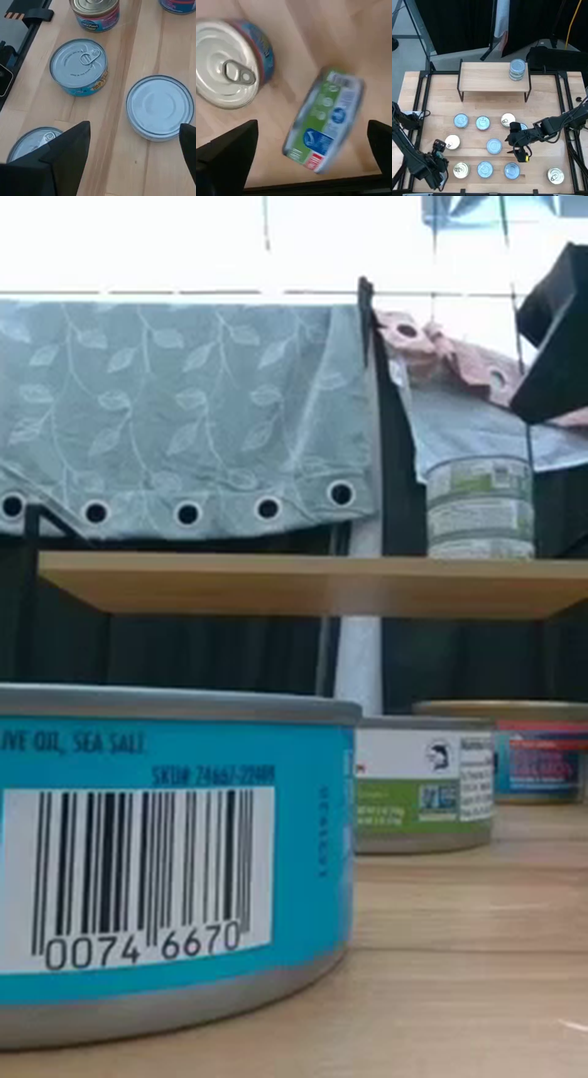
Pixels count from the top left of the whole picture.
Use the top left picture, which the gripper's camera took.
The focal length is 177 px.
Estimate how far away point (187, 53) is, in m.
0.287
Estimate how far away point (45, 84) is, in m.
0.285
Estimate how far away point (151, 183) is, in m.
0.218
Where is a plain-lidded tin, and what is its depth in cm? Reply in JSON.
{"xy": [159, 106], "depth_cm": 22.4}
